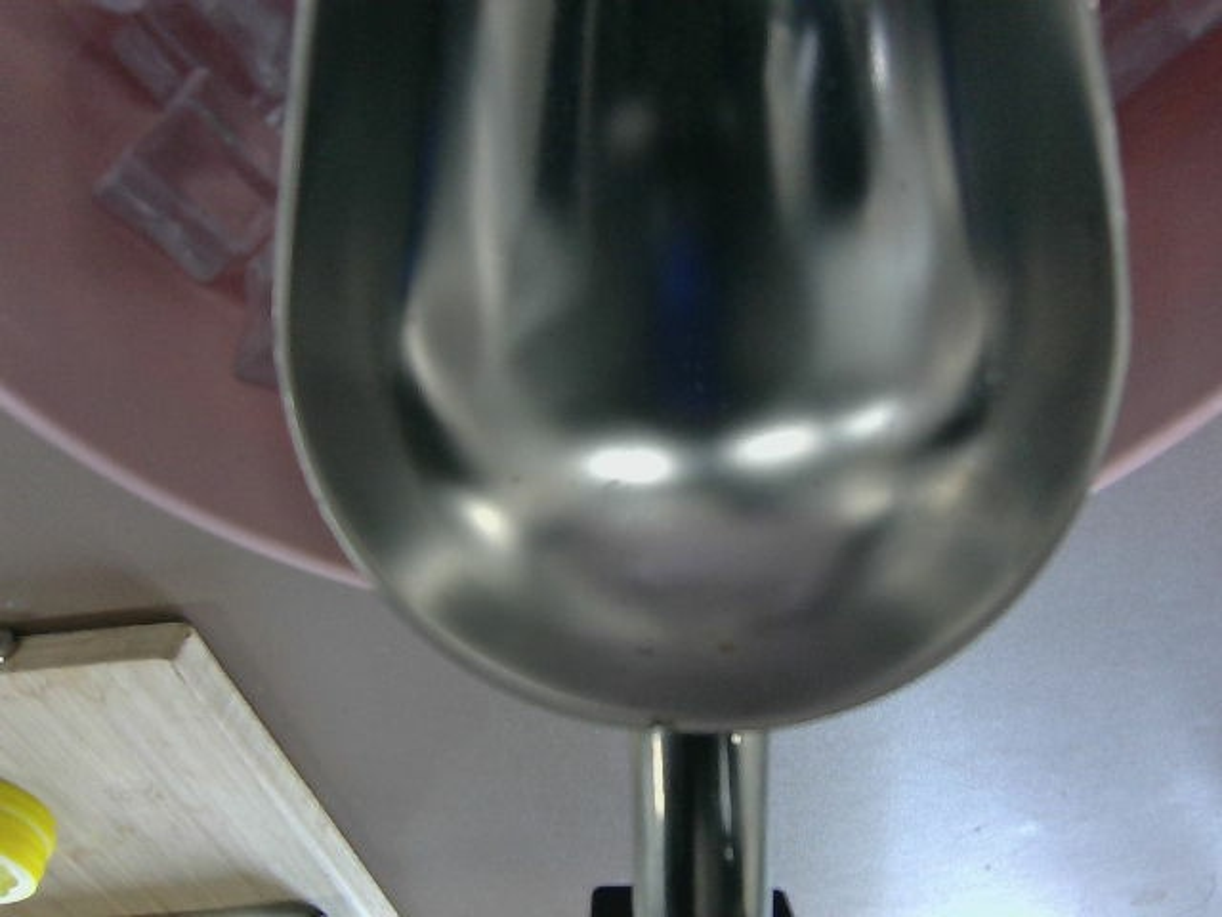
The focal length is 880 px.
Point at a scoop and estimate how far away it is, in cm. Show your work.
Location: (701, 319)
Edge pixels: (302, 458), (1096, 458)
Apparent size = 1096 - 302 = 794 px
Real size ≈ 10.7 cm
Distance from the camera = focal length × real size / apparent size = 880 × 10.7 / 794 = 11.9 cm
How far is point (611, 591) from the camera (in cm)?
11.3
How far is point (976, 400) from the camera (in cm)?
11.8
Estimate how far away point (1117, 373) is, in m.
0.118
